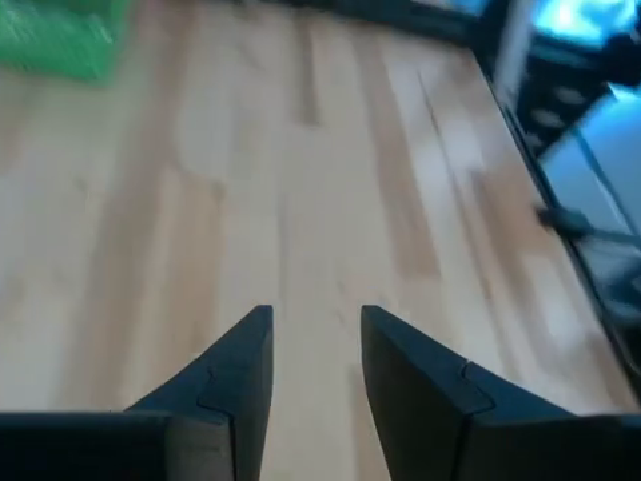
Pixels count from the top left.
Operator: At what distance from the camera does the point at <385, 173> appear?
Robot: Its depth is about 0.403 m.
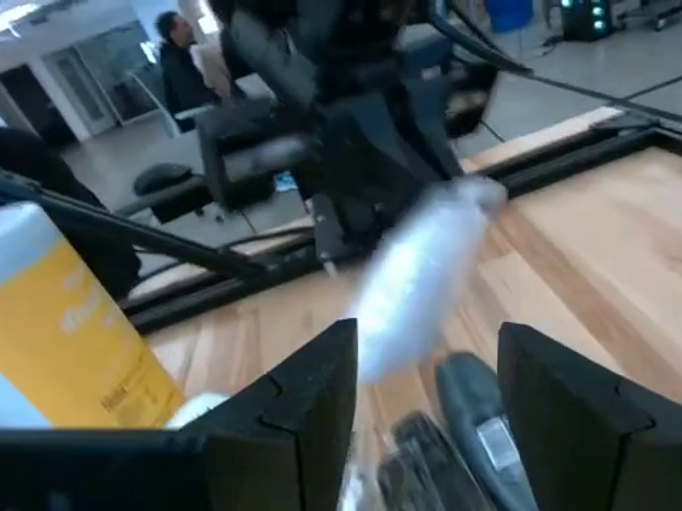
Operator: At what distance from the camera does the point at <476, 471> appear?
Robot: Its depth is about 0.254 m.
